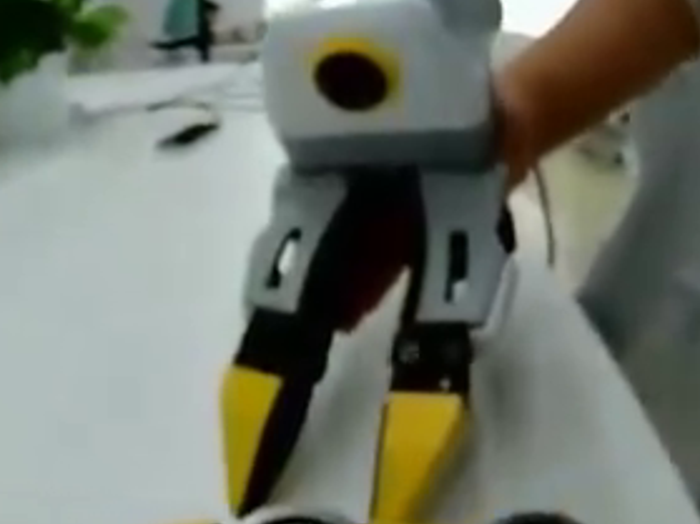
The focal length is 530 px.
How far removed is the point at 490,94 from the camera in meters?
0.171

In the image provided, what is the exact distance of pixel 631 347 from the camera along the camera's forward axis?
10.34 inches

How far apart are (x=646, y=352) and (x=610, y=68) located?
155mm

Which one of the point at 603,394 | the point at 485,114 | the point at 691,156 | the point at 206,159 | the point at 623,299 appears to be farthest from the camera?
the point at 206,159

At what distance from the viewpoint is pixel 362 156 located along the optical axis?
0.186 meters

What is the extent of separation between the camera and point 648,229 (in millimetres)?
271

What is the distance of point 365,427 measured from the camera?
0.195 meters

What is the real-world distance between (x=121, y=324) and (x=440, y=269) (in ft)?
0.551

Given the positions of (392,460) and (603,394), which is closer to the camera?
(392,460)

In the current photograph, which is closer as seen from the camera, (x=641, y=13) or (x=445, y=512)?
(x=445, y=512)

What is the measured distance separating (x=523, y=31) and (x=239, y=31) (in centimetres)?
268.5

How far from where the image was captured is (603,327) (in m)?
0.287

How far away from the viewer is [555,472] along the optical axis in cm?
17.4

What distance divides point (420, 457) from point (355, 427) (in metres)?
0.060

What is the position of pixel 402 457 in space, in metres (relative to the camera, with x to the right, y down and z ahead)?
(0.015, 0.053, 0.139)

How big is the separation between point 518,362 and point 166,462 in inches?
6.19

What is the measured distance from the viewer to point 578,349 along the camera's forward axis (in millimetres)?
246

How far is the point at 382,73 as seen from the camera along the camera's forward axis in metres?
0.155

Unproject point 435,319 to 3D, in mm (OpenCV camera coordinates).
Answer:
(25, 17, 157)

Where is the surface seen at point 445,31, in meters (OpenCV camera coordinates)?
(0.031, -0.070, 0.152)

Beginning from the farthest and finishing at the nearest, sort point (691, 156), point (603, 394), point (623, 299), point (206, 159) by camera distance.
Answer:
point (206, 159) → point (623, 299) → point (691, 156) → point (603, 394)

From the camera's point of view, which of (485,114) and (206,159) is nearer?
(485,114)

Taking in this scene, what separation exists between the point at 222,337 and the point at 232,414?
0.301 ft
